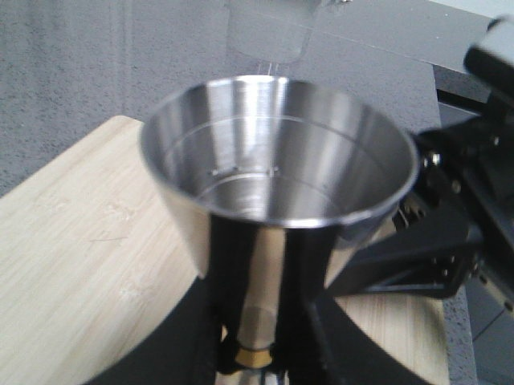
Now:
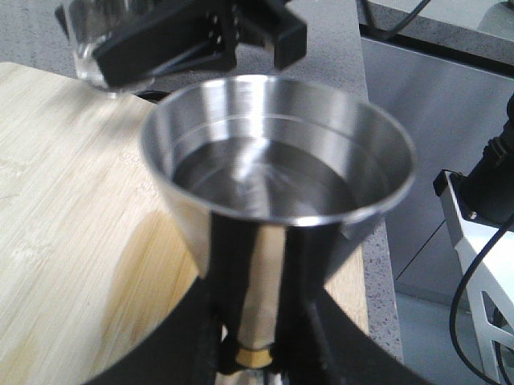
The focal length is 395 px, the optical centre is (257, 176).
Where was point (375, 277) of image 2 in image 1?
[457, 359]
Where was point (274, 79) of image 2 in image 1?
moved
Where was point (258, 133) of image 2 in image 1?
moved
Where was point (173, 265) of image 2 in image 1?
hidden
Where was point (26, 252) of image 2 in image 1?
[132, 292]
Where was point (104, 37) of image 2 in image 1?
hidden
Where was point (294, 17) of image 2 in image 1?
moved
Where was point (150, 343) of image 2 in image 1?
on the gripper
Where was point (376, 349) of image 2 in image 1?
on the gripper
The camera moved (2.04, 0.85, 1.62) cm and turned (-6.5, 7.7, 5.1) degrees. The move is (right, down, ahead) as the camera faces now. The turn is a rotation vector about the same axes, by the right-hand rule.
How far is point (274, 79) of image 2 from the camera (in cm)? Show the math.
Match in image 1: it moved, so can't triangulate
Depth by eye ≈ 10.0 cm
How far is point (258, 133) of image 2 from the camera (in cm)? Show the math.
Match in image 1: it moved, so can't triangulate
Depth by eye ≈ 10.6 cm
